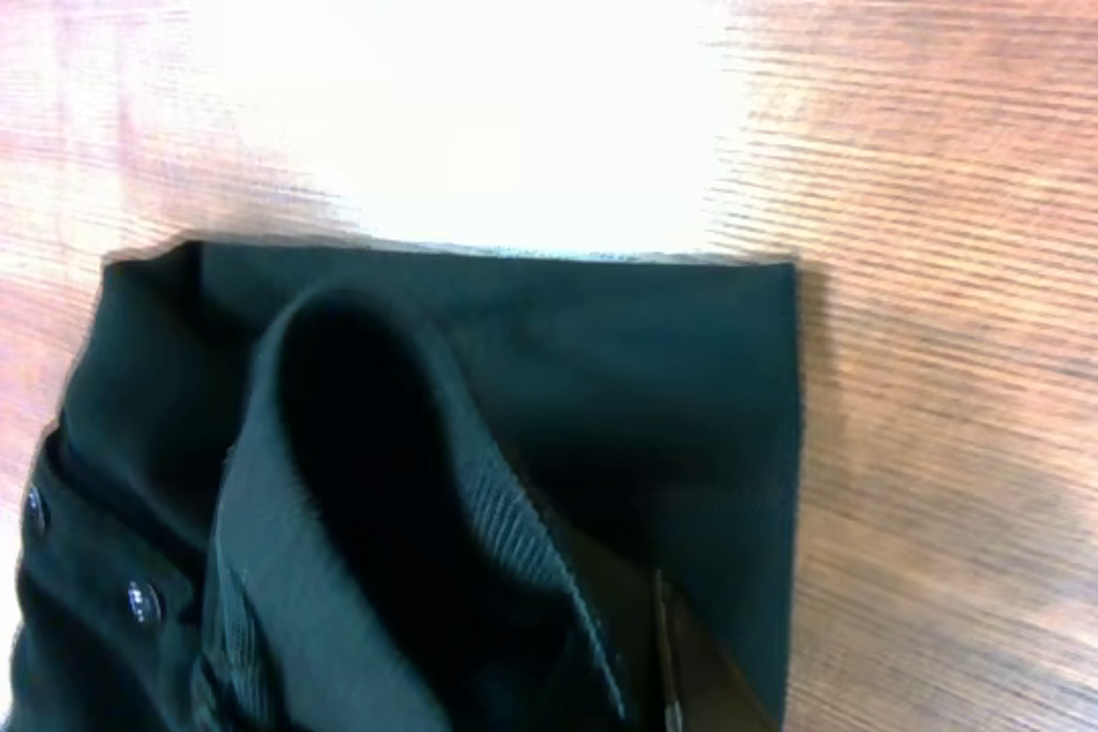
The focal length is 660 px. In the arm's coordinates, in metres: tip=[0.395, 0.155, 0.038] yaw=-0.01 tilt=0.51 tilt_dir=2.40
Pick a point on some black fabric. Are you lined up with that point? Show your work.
Black fabric: pixel (552, 405)
Where the gripper would land: (725, 515)
Gap right in the picture ≈ -0.041 m
Gap up in the picture ≈ 0.020 m
Picture right, in the arm's axes = (cos(yaw), sin(yaw)) = (cos(-0.01), sin(-0.01)) = (1.000, -0.010)
Picture up, in the arm's axes = (-sin(yaw), cos(yaw)) = (0.010, 1.000)
Move = gap right × picture right + gap up × picture up = -0.041 × (1.000, -0.010) + 0.020 × (0.010, 1.000) = (-0.041, 0.020) m
Target = tip + move = (0.395, 0.155) + (-0.041, 0.020) = (0.354, 0.175) m
Length of the move = √((-0.041)² + 0.020²) = 0.046 m
Lined up (within 0.02 m)? 0.046 ≥ 0.02, so no
